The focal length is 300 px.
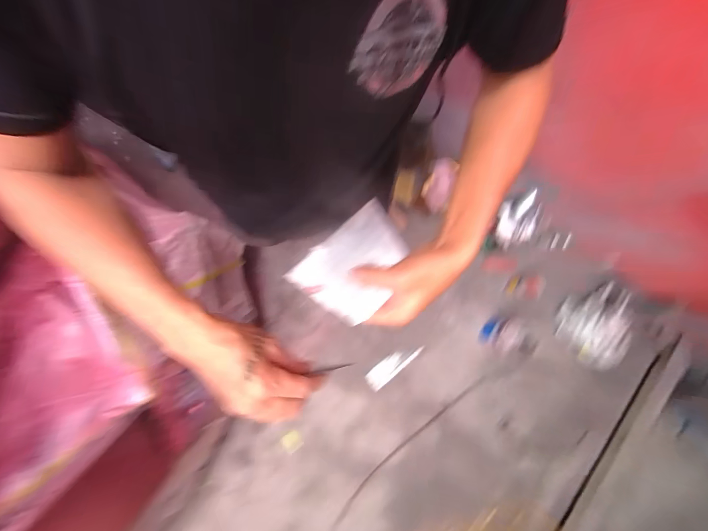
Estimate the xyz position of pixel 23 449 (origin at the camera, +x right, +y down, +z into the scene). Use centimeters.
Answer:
(-54.0, 30.1, 48.6)

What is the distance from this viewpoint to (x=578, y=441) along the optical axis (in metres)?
1.350

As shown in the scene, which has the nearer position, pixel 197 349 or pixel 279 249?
pixel 197 349

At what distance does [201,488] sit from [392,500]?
804mm

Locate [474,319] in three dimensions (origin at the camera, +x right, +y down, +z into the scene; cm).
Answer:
(56.4, 25.5, 139.4)

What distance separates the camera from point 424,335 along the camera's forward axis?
1385 mm

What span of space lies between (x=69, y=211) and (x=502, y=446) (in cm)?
164.1

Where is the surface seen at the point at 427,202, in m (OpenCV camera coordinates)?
(0.313, -0.267, 1.264)

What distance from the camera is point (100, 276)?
0.281 m

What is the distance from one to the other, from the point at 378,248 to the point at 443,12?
0.213 metres

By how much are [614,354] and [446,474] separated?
0.862 m

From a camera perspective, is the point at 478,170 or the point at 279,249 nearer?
the point at 478,170

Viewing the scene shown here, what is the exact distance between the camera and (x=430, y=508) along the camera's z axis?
47.75 inches

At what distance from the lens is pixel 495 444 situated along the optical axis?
1.317 metres

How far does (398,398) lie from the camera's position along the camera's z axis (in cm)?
136.0

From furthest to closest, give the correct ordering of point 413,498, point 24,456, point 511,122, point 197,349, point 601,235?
point 601,235 → point 413,498 → point 24,456 → point 511,122 → point 197,349

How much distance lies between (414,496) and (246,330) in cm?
133.8

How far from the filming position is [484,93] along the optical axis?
364mm

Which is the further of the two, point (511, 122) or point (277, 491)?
point (277, 491)

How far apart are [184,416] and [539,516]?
1.517 m

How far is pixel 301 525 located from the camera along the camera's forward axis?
1296 mm

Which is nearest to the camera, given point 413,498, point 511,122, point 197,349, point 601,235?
point 197,349

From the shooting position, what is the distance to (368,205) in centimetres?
36.5
